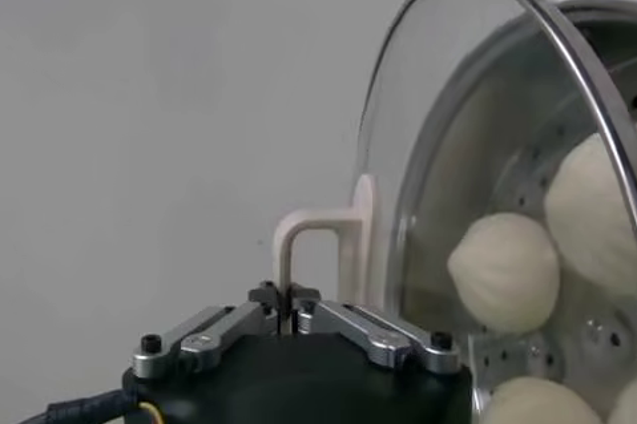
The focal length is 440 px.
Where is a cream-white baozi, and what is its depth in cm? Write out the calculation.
Pixel: (502, 263)
Endpoints: (484, 217), (530, 330)
Span in the image = sqrt((530 - 484)**2 + (330 - 217)**2) = 122 px
Actual span ~ 7.5 cm
Depth = focal length * actual span / span in the image = 440 * 7.5 / 122 = 27.0 cm
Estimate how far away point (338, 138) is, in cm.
52.6
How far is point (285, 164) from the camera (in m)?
0.533
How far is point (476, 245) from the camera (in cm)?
28.3
